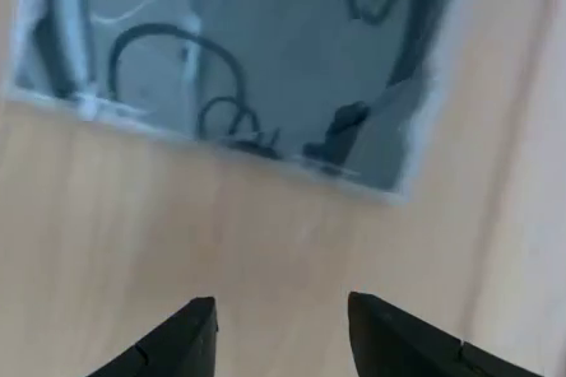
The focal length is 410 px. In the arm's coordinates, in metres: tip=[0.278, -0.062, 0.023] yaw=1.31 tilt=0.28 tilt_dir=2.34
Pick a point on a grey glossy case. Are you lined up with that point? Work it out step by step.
Grey glossy case: pixel (226, 94)
Where the gripper would land: (260, 280)
Offset right in the image ≈ -0.011 m
Offset up in the image ≈ 0.059 m
Image right, in the arm's axes = (cos(yaw), sin(yaw)) = (cos(1.31), sin(1.31)) = (0.258, 0.966)
Image up, in the arm's axes = (-sin(yaw), cos(yaw)) = (-0.966, 0.258)
Move = offset right × image right + offset up × image up = -0.011 × (0.258, 0.966) + 0.059 × (-0.966, 0.258) = (-0.060, 0.005) m
Goal = tip + move = (0.278, -0.062) + (-0.060, 0.005) = (0.218, -0.057) m
Length of the move = √((-0.060)² + 0.005²) = 0.060 m
Lined up (within 0.02 m)? 0.060 ≥ 0.02, so no
